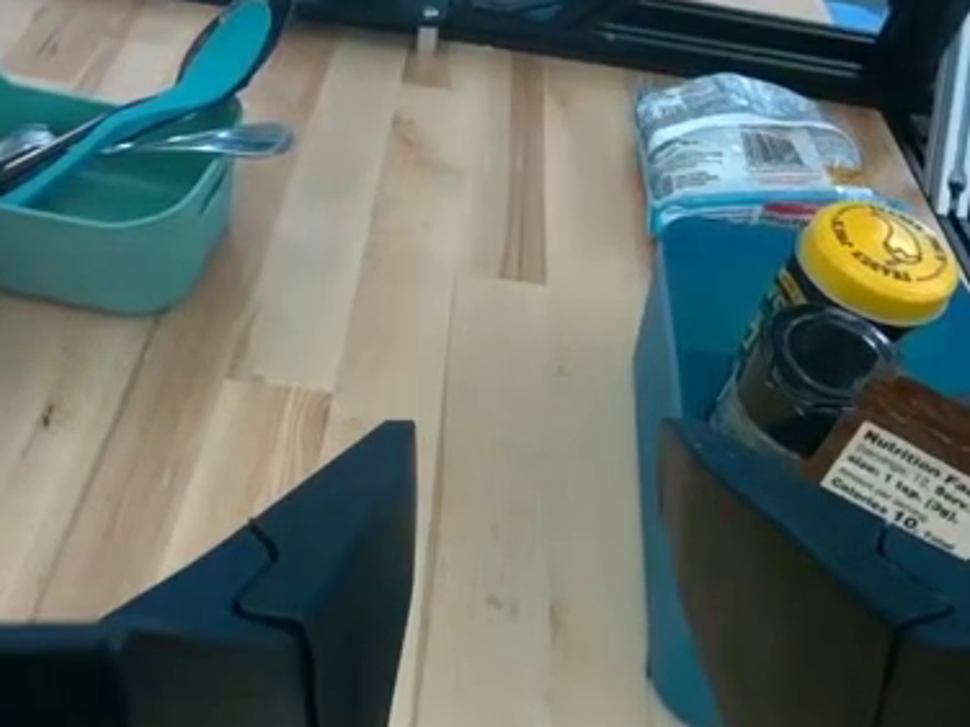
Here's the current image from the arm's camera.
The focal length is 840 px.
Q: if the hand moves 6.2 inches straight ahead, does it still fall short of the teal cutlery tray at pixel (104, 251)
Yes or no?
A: Yes
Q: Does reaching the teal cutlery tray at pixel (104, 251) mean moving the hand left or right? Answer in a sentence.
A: From the hand's current position, the teal cutlery tray at pixel (104, 251) is to the left.
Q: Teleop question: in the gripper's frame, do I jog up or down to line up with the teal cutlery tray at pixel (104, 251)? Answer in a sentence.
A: In gripper coordinates, the vertical direction toward the teal cutlery tray at pixel (104, 251) is down.
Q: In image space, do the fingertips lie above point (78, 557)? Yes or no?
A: Yes.
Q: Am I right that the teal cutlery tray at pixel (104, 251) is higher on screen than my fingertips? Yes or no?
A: Yes.
